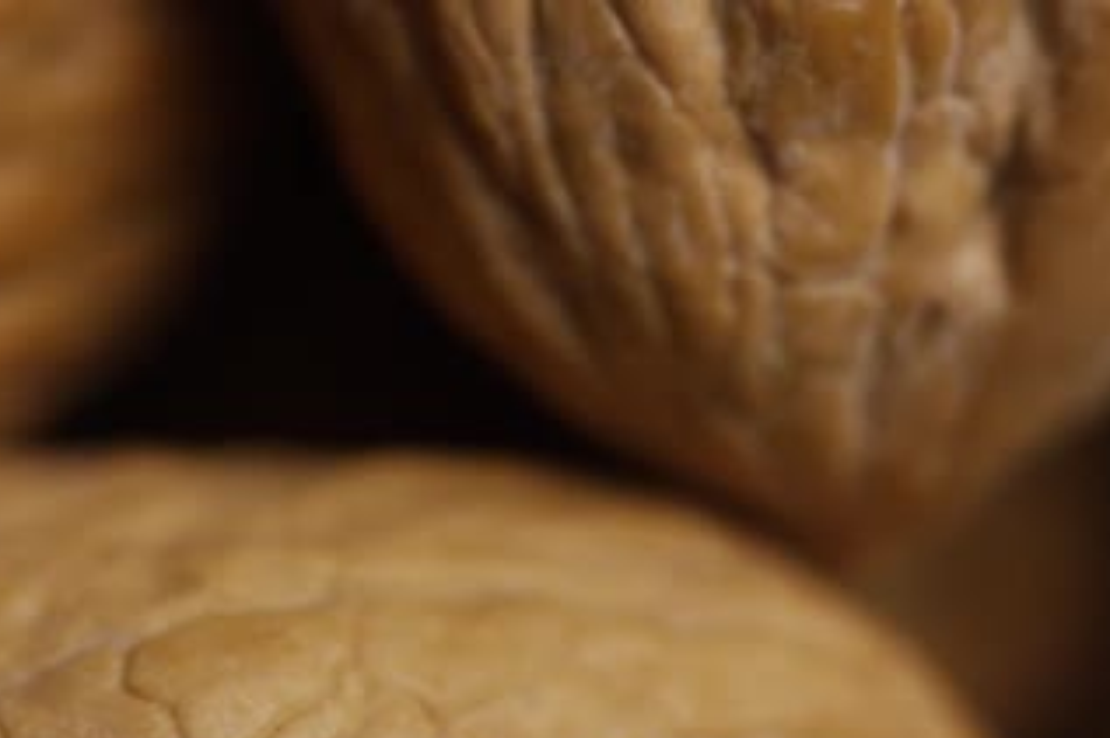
lens-to-out-of-focus walnut at pixel x=1024, y=599 distance (mm): 123
lens-to-surface at x=856, y=337 distance (mm): 97
lens-to-surface at x=849, y=264 distance (mm): 96
lens-to-surface at x=1003, y=75 distance (mm): 94
